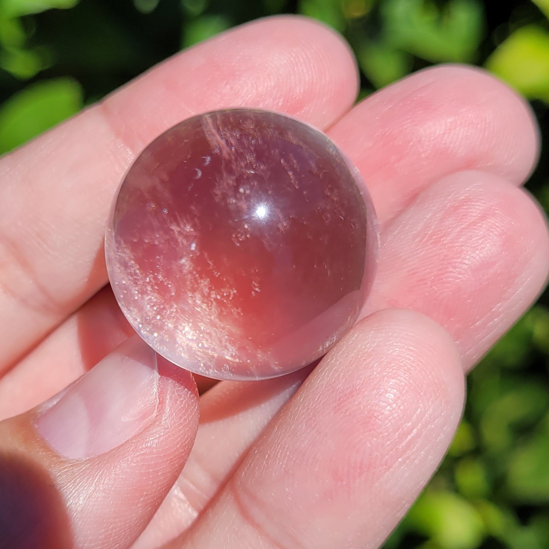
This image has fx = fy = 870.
1. If I'm looking through this camera, how far away is the quartz crystal ball? Report lengths in mm.
109
2. Could you check if pixel (268, 371) is closer to the camera than 200 millimeters? True or false?
true
3. Find the depth of pixel (503, 229). Report lengths in mm.
122
4. Camera-to-pixel (376, 378) range? Report lengths in mm.
114
